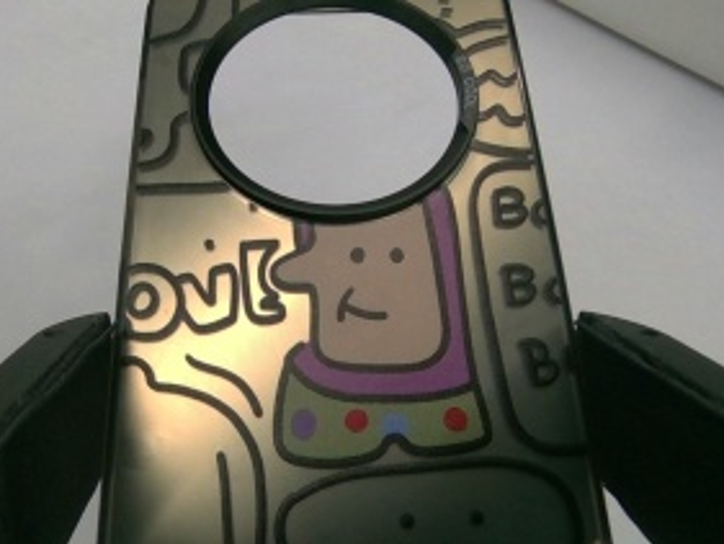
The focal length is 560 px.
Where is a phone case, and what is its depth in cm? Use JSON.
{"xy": [349, 478], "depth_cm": 7.8}
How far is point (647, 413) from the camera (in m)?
0.07
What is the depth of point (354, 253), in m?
0.09
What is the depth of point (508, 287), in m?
0.09
